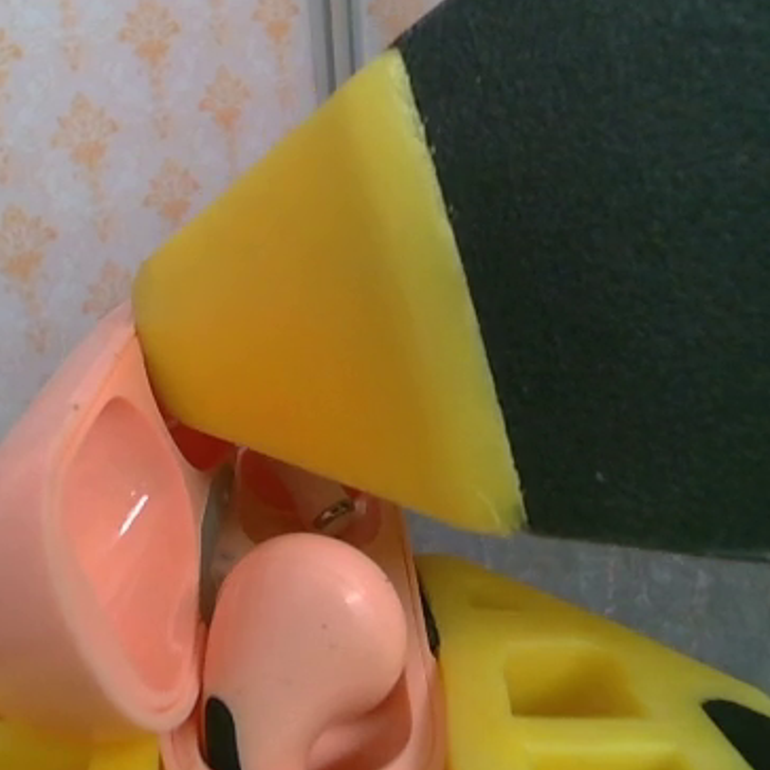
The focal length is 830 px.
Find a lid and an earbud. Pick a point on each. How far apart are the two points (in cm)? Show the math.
Lid: at (72, 538), depth ≈ 5.6 cm
Earbud: at (307, 637), depth ≈ 5.8 cm
Gap across the image ≈ 1.8 cm
Depth gap = 5.8 - 5.6 = 0.2 cm
Total distance = √(gap across the image² + depth gap²) = √(1.8² + 0.2²) = 1.8 cm
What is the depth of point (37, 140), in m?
0.56
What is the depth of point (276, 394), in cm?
6.8
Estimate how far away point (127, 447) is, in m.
0.07
